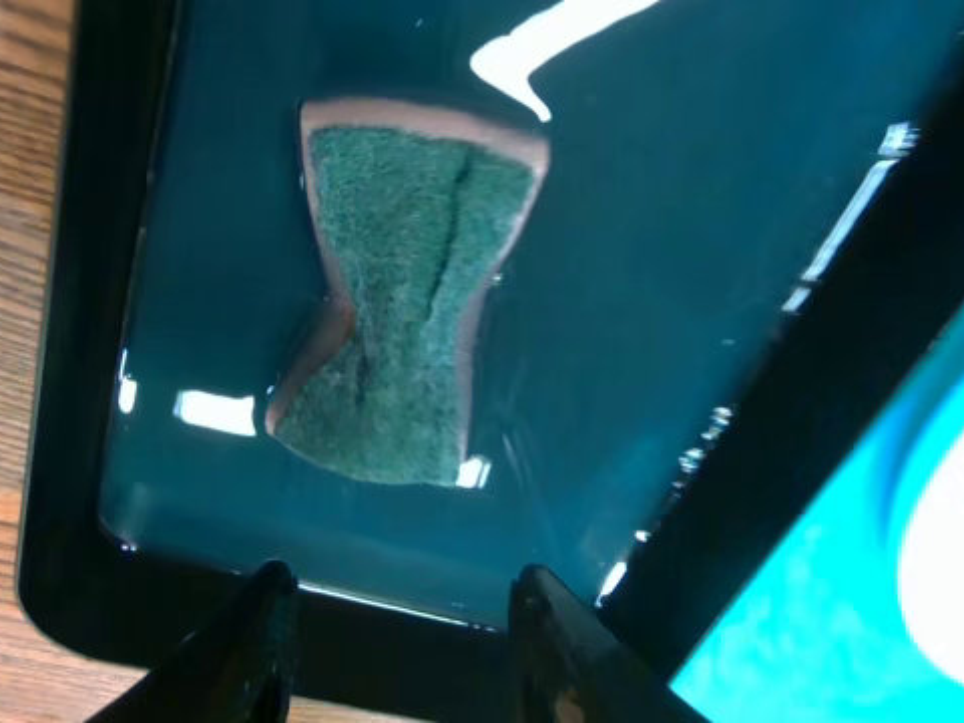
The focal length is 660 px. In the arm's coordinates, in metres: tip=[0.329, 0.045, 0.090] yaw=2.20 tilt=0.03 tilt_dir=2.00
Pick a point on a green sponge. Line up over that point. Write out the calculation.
Green sponge: at (414, 302)
Where the gripper would land: (397, 366)
Error right in the picture ≈ 0.005 m
Error up in the picture ≈ 0.016 m
Picture right, in the arm's axes = (cos(yaw), sin(yaw)) = (cos(2.20), sin(2.20)) = (-0.589, 0.808)
Picture up, in the arm's axes = (-sin(yaw), cos(yaw)) = (-0.808, -0.589)
Move = error right × picture right + error up × picture up = 0.005 × (-0.589, 0.808) + 0.016 × (-0.808, -0.589) = (-0.016, -0.005) m
Target = tip + move = (0.329, 0.045) + (-0.016, -0.005) = (0.313, 0.040) m
Length of the move = √((-0.016)² + (-0.005)²) = 0.017 m
Lined up before the move (within 0.02 m)? 0.017 < 0.02, so yes
